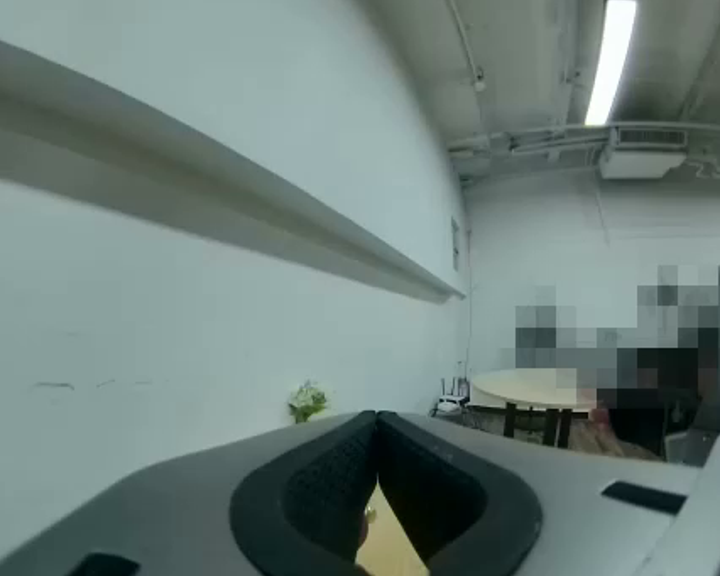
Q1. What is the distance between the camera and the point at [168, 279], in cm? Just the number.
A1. 49.5

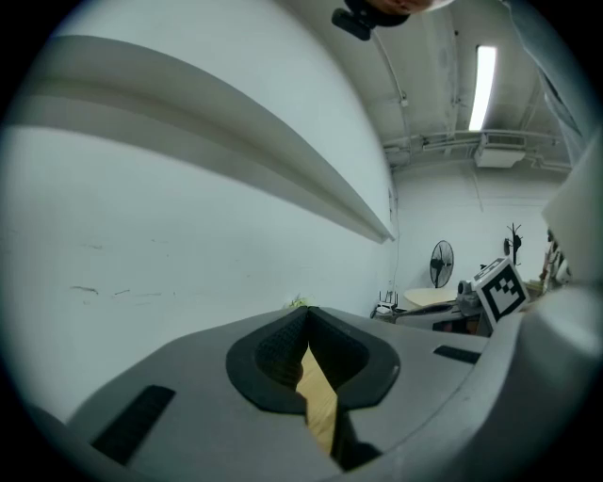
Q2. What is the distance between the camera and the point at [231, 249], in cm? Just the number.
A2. 40.5

